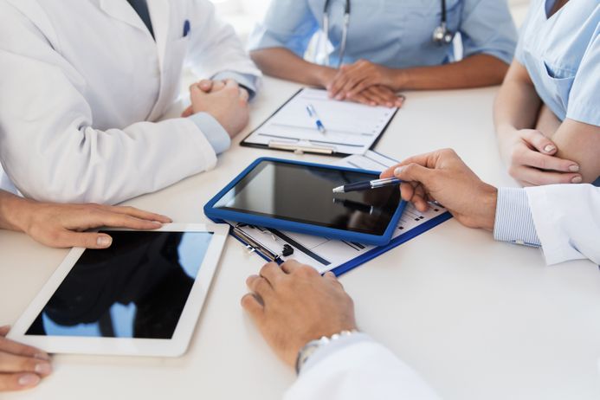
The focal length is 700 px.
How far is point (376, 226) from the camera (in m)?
0.839
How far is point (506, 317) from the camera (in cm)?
74.3
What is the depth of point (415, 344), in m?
0.715
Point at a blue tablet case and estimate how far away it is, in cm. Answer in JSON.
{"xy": [300, 225], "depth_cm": 83.8}
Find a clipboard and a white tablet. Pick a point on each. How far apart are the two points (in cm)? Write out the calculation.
Clipboard: pixel (324, 251), depth ≈ 82.8 cm
White tablet: pixel (126, 294), depth ≈ 77.0 cm
Difference in the image plane ≈ 22.3 cm
Depth difference = 82.8 − 77.0 = 5.8 cm
Total distance = √(difference in the image plane² + depth difference²) = √(22.3² + 5.8²) = 23.0 cm
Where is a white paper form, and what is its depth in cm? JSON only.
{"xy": [338, 248], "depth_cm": 83.4}
